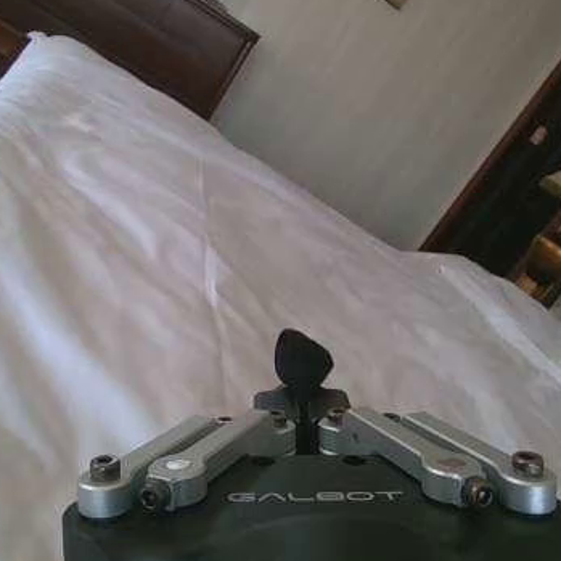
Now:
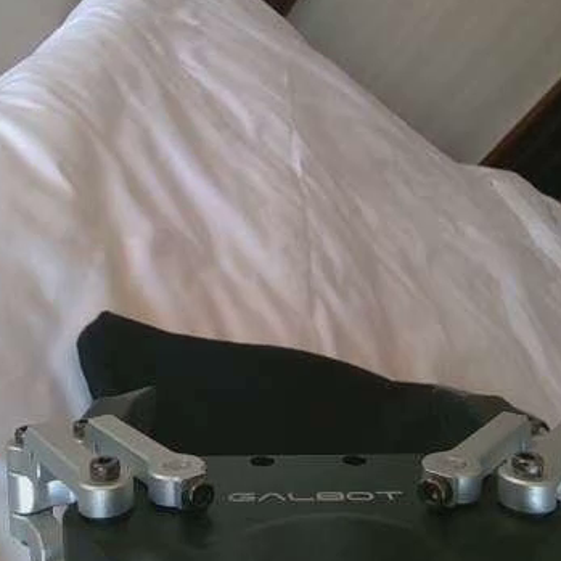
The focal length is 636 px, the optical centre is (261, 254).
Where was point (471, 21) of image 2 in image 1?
[395, 109]
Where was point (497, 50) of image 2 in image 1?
[423, 134]
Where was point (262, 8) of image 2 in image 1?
[177, 110]
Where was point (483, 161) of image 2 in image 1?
[423, 246]
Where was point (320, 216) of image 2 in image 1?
[243, 361]
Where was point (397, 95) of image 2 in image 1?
[332, 185]
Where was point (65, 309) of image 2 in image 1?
out of view
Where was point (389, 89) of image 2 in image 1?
[323, 180]
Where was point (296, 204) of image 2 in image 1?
[208, 352]
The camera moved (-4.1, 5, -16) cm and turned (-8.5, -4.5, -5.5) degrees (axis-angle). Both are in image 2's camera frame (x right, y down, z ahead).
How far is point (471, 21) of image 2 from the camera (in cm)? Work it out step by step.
Match in image 1: (395, 109)
Lens distortion: small
Without the rotation = (395, 109) rotated by (8.5, 4.5, 5.5) degrees = (475, 18)
Shift in x = 475 − 471 = 4 px, too small to triangulate
Depth by eye ≈ 345.4 cm
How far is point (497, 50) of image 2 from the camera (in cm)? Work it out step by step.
Match in image 1: (423, 134)
Lens distortion: small
Without the rotation = (423, 134) rotated by (8.5, 4.5, 5.5) degrees = (501, 48)
Shift in x = 501 − 497 = 4 px, too small to triangulate
Depth by eye ≈ 353.9 cm
